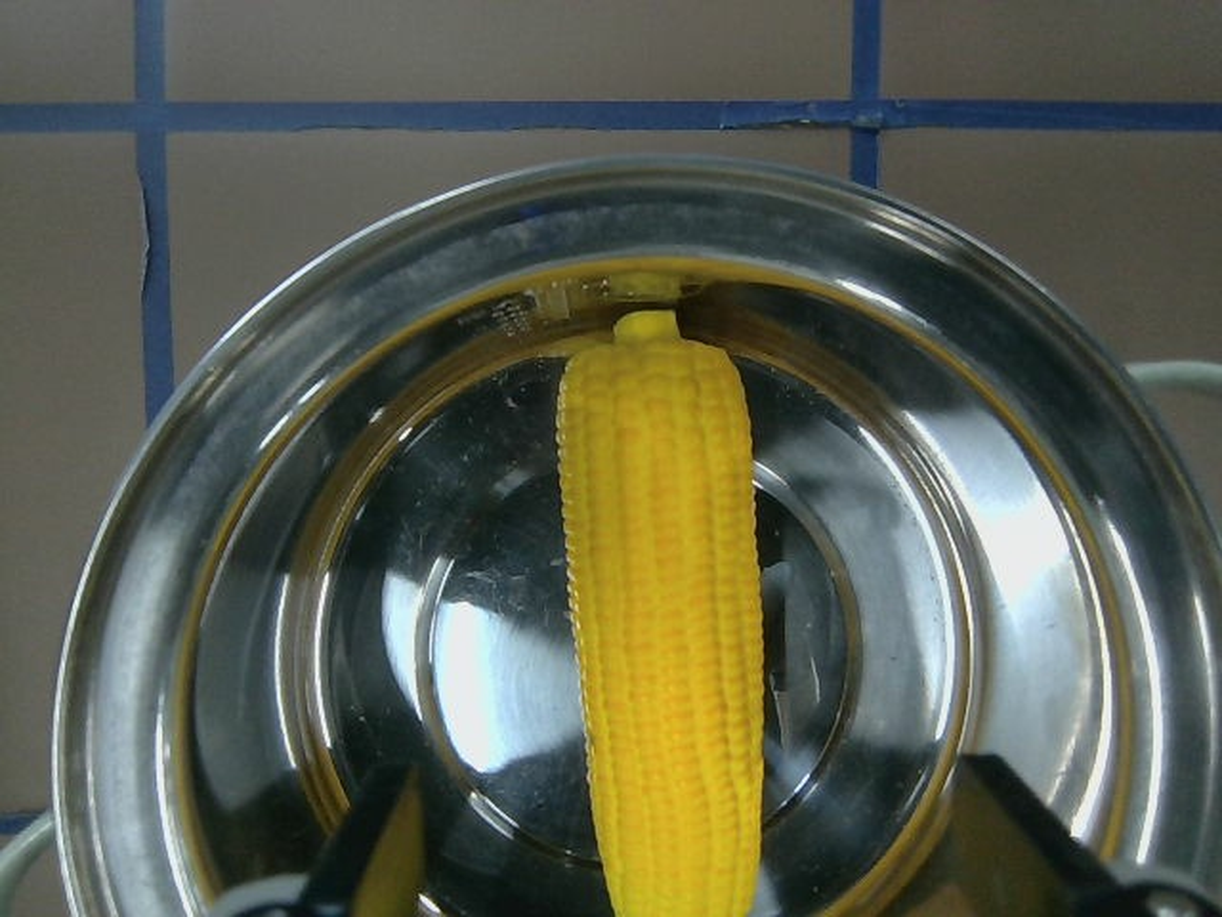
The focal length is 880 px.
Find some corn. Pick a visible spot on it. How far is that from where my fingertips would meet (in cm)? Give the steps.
Where the fingertips would meet: at (682, 784), depth ≈ 16.0 cm
Corn: at (652, 425), depth ≈ 20.6 cm
Forward = object depth - fingertip depth = 20.6 - 16.0 = 4.6 cm
Right of the fingertips ≈ -0.4 cm
Down from the fingertips ≈ -6.6 cm
Total distance = √(forward² + right² + down²) = √(4.6² + (-0.4)² + (-6.6)²) = 8.1 cm
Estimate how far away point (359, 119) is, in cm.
29.3
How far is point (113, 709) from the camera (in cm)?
17.3
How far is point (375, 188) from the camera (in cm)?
29.3
